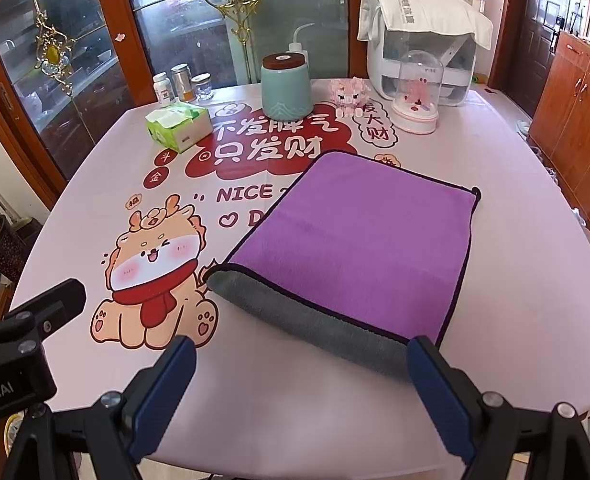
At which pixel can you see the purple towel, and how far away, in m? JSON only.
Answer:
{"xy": [356, 243], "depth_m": 0.389}

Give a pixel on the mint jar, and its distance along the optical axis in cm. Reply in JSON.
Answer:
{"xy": [287, 86], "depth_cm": 53.4}

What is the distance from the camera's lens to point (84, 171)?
60.3 centimetres

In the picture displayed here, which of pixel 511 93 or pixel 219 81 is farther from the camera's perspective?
pixel 511 93

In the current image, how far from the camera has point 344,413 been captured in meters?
0.265

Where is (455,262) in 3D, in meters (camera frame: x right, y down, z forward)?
(0.218, 0.029, 0.355)

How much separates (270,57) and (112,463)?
25.84 inches

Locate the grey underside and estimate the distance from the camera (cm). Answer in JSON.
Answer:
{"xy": [310, 324], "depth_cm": 31.5}

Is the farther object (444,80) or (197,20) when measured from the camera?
(197,20)

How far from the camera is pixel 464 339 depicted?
11.64 inches

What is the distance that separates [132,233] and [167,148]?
24.7 centimetres

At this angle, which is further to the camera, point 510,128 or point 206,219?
point 510,128

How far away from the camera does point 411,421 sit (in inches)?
9.83

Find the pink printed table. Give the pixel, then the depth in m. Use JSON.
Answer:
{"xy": [515, 262], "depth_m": 0.349}

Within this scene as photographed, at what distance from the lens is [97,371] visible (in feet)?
0.994

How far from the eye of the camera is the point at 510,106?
2158 millimetres

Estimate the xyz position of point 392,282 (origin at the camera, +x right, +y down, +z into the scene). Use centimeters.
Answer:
(12.2, 5.2, 34.8)

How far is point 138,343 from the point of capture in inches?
12.90

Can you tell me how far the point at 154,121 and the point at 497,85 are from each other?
3517mm

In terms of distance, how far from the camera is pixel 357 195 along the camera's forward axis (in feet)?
1.447

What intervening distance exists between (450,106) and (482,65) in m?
2.923
